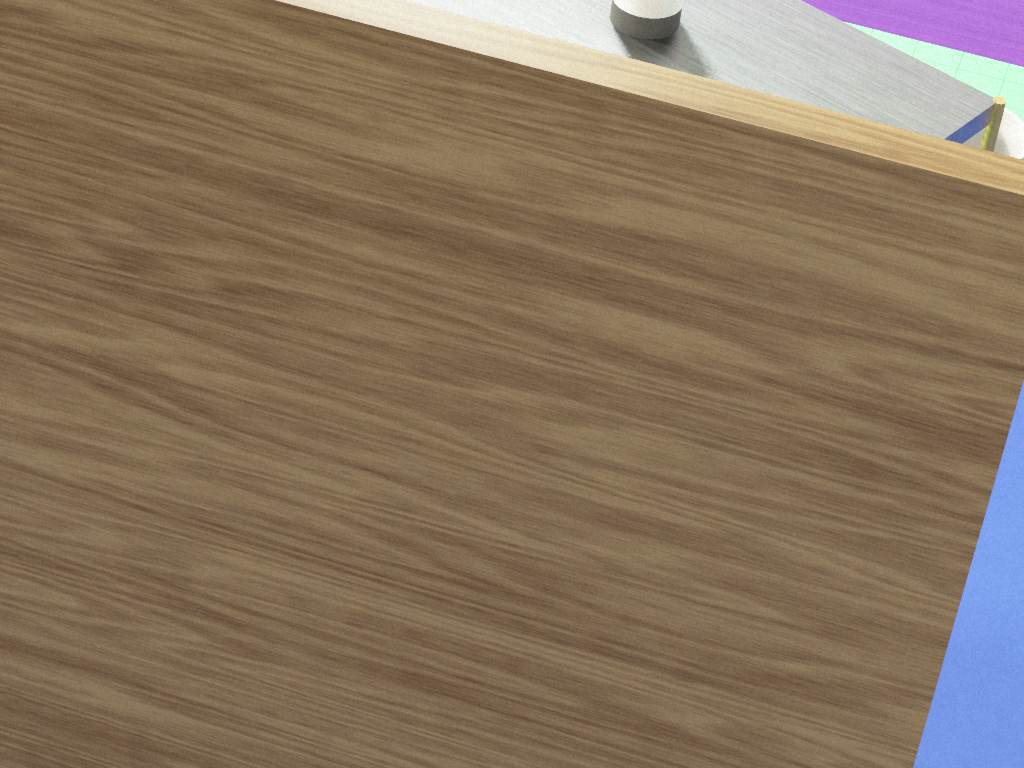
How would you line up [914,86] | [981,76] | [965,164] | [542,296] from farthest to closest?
[981,76]
[914,86]
[542,296]
[965,164]

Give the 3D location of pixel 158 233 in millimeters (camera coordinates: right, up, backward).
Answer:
(-129, 55, -992)

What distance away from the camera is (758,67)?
1.655 m

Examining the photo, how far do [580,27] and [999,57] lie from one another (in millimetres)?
1871

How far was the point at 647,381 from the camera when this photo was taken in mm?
963

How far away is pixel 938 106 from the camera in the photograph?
5.385 feet

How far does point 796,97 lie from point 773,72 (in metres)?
0.028

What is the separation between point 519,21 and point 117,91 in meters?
0.733

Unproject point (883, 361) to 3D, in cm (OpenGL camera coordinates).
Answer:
(12.6, 0.8, -92.6)

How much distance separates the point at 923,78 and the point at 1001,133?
173 mm

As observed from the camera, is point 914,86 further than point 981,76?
No

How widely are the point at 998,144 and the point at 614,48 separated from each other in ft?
1.036

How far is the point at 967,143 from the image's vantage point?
183.8cm

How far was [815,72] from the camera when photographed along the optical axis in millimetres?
1657

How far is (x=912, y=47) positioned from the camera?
2066mm

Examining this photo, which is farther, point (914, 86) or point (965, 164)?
point (914, 86)

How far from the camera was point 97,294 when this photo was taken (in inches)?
40.11

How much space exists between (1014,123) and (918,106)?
0.187 m

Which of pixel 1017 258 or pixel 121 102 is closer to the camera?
pixel 1017 258

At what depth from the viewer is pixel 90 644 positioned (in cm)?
113.8

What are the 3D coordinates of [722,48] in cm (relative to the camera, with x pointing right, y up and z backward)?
(12.9, 20.5, -166.7)

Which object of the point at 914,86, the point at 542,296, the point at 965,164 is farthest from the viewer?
the point at 914,86

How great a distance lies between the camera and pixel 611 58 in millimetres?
908
